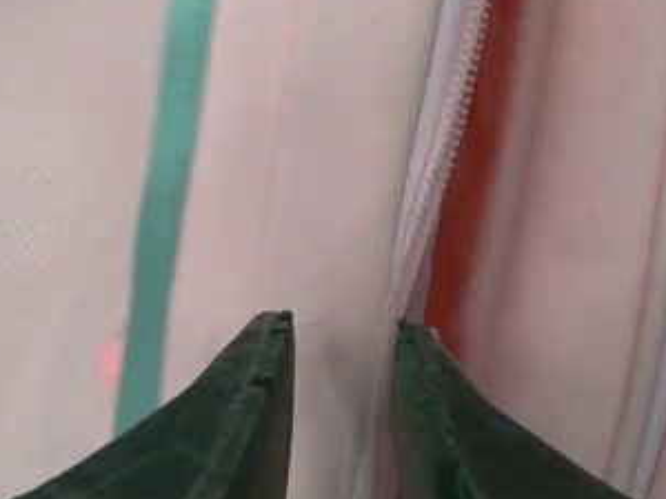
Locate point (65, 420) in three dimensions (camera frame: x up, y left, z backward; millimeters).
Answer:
(-38, 59, -215)

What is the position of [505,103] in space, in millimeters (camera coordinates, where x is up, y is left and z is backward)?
(28, -33, -183)

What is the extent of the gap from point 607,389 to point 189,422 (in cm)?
10.4

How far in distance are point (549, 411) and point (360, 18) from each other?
0.082m

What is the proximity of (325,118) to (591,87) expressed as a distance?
0.166 ft

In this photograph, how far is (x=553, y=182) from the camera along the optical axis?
0.182m

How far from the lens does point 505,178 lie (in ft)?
0.603

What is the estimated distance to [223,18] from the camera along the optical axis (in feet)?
0.614

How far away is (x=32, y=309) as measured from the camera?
21.6 cm

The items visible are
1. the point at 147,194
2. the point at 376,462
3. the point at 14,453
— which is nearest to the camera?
the point at 376,462

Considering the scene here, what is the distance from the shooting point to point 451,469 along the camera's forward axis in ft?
0.290

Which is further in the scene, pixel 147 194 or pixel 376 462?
pixel 147 194

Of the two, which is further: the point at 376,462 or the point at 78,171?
the point at 78,171

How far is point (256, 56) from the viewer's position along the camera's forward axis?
182 millimetres

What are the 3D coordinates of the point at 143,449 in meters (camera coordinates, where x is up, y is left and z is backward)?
(-0.019, 0.018, -0.094)

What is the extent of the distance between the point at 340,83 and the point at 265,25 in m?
0.022

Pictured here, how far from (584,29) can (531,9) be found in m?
0.011

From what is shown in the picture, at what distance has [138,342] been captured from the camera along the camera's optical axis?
7.97 inches

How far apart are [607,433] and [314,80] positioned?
8.6 centimetres

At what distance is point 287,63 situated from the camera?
0.177m

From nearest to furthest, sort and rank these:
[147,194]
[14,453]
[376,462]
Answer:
[376,462]
[147,194]
[14,453]

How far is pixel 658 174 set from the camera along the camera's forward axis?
17.4cm
